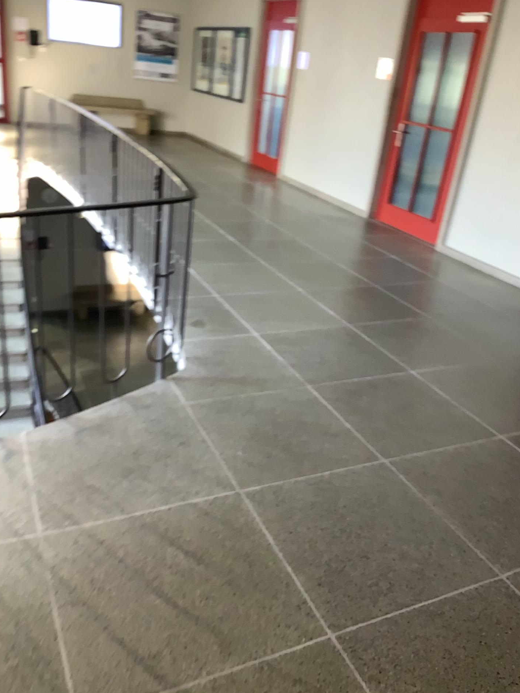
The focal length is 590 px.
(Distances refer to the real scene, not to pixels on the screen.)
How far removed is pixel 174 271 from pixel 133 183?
1.58 metres

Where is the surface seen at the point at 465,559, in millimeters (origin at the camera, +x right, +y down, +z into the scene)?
(725, 751, 2087)

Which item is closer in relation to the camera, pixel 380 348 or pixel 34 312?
pixel 34 312

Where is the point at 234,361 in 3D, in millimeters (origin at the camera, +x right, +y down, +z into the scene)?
(-139, 86, 3300)

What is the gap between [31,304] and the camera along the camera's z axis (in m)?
2.33

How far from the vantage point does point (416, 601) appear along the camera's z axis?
189cm

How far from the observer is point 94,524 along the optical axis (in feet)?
6.72

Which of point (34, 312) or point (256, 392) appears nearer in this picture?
point (34, 312)

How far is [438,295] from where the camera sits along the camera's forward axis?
15.5ft

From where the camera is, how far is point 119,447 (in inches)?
97.0

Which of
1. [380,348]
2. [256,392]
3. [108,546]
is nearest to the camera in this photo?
[108,546]

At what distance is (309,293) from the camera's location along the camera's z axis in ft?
14.6

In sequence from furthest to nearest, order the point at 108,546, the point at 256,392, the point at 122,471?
the point at 256,392 → the point at 122,471 → the point at 108,546

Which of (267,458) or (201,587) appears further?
(267,458)

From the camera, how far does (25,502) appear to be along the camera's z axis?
211 centimetres

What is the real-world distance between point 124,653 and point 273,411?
1.42 meters

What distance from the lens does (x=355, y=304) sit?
436 cm

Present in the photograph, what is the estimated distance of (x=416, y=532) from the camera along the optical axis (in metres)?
2.19

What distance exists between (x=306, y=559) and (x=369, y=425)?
98 centimetres

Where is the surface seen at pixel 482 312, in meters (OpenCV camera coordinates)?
(1.68, -0.26, 4.47)

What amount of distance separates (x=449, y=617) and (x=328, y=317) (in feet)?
8.02

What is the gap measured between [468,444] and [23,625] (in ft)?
6.58

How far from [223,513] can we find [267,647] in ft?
1.86
